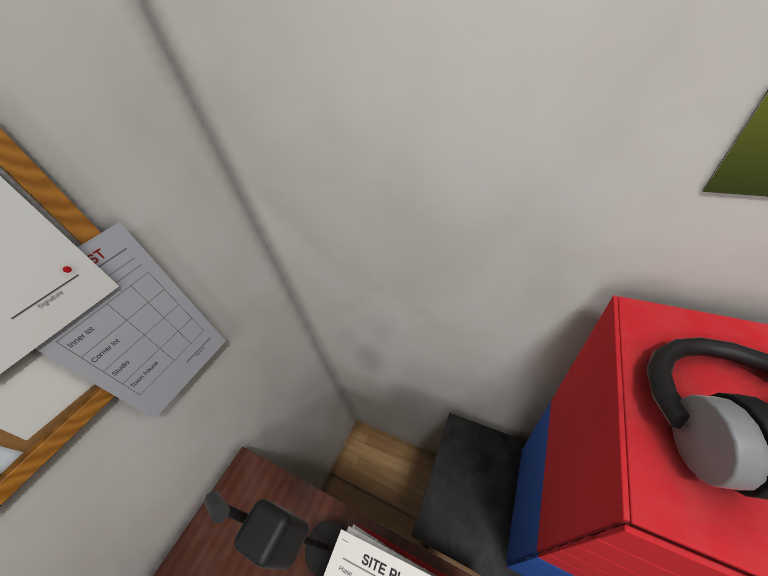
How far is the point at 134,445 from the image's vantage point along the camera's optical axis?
625 millimetres

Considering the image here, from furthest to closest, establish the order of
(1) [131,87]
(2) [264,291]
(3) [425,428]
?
(3) [425,428]
(2) [264,291]
(1) [131,87]

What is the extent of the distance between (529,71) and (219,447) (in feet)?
3.405

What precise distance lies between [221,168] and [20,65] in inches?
11.72

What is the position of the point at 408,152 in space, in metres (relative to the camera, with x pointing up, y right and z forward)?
(0.210, 0.038, 0.475)

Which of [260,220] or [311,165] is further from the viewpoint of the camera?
[260,220]

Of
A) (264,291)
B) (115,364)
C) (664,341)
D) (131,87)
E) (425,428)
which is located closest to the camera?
(664,341)

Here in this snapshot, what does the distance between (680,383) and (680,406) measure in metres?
0.076

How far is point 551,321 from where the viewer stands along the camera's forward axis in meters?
0.594

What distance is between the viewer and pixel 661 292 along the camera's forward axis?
0.462 m

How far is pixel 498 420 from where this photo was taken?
0.981 m

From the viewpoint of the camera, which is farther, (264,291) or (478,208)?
(264,291)

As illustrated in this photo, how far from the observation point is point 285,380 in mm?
1038

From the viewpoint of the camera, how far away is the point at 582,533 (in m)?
0.361

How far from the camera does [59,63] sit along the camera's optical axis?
42.0 centimetres

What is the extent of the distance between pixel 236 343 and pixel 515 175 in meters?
0.754

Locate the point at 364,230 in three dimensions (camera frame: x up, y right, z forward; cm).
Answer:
(11.9, -4.0, 63.5)

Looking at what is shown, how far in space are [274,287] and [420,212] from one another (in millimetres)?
536

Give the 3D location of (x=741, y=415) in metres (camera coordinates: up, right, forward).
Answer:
(-0.106, 0.298, 0.255)

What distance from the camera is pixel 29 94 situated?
40.2 cm

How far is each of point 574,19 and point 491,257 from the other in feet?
1.061

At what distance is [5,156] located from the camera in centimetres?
38.1

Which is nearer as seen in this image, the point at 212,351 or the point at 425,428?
the point at 212,351
